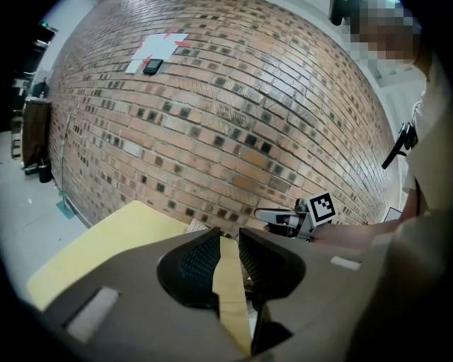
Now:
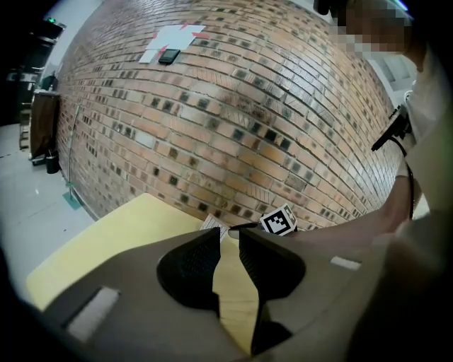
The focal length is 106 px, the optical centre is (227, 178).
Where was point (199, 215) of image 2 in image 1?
[186, 220]
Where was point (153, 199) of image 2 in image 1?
[143, 205]
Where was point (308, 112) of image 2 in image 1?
[288, 115]
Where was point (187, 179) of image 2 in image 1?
[173, 185]
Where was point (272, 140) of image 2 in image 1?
[252, 144]
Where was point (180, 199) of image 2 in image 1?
[168, 205]
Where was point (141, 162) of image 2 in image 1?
[130, 170]
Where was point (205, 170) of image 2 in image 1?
[190, 177]
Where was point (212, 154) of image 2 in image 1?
[195, 161]
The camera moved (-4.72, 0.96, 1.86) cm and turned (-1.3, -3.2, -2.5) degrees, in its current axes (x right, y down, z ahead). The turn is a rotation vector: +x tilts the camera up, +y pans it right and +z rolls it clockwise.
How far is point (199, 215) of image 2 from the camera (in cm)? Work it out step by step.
Same point in image 1: (186, 220)
Lens distortion: small
Without the rotation = (186, 220) rotated by (1.3, 3.2, 2.5) degrees = (191, 215)
Shift in x = 191 - 199 = -8 px, too small to triangulate
Estimated depth ≈ 51.4 cm
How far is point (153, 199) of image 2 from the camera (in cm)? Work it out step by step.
Same point in image 1: (143, 205)
Lens distortion: too large to triangulate
Estimated depth ≈ 47.9 cm
